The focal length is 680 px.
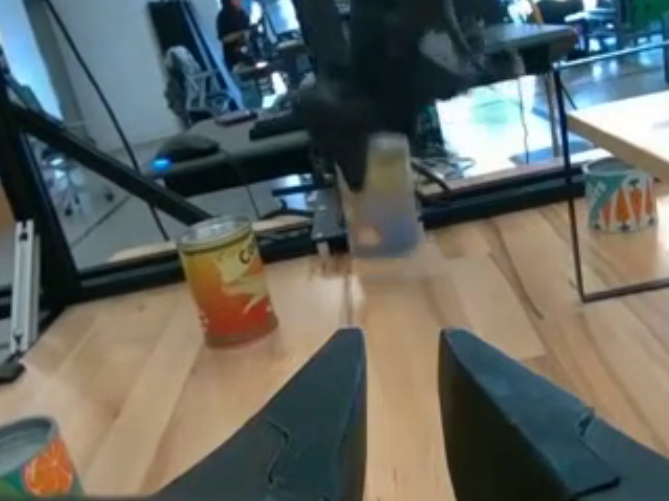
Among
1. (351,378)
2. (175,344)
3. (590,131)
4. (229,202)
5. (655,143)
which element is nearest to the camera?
(351,378)

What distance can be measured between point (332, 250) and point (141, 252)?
9.98 inches

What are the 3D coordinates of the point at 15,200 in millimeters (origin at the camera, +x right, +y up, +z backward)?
(-344, 55, -736)

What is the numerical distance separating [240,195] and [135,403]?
0.639 meters

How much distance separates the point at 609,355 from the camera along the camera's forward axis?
447 mm

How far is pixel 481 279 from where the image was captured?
23.82 inches

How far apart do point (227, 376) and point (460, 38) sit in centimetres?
31.4

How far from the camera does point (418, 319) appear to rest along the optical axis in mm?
559

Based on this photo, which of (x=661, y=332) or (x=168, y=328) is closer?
(x=661, y=332)

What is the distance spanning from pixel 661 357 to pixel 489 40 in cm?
25.2

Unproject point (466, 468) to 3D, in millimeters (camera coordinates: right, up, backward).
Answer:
(17, -28, -88)

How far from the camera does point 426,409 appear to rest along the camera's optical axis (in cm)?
43.9

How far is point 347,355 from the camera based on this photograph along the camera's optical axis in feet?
0.309

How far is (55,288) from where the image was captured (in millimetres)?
776

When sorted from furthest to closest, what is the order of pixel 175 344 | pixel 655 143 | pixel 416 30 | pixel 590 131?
pixel 175 344
pixel 416 30
pixel 590 131
pixel 655 143

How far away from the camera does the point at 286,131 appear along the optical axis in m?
1.184

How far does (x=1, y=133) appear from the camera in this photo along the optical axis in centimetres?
71.1

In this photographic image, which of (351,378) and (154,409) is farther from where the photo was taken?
(154,409)

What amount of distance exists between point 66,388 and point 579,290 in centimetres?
43.7

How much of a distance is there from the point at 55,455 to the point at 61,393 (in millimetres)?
201

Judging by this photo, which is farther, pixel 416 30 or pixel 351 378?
pixel 416 30

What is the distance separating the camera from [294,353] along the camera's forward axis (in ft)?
1.829

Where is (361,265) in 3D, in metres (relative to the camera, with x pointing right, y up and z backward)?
(0.028, -0.015, -0.708)
